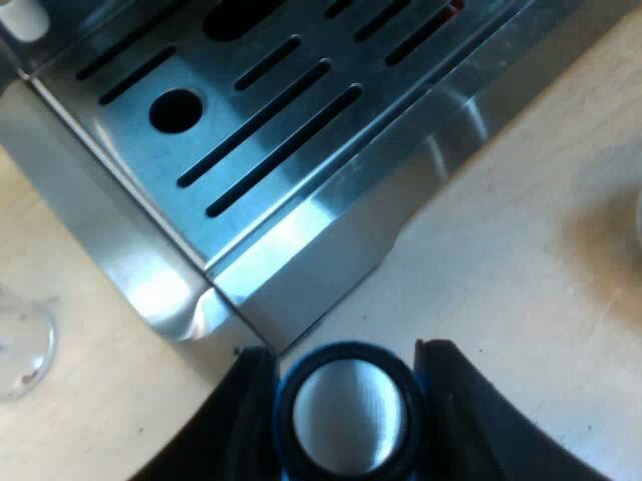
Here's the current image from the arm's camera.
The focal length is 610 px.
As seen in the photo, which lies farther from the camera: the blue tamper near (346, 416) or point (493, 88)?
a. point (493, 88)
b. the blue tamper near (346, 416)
a.
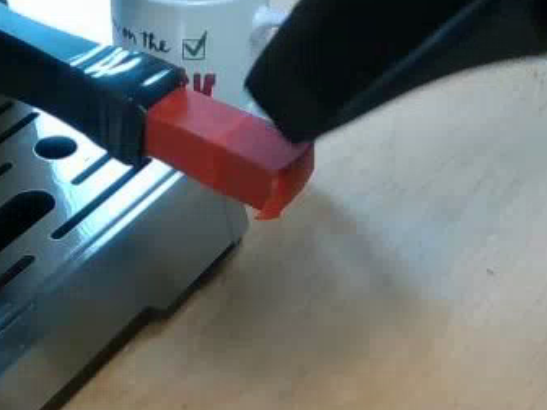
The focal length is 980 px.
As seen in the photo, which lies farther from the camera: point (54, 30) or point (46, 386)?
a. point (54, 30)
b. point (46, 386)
b.
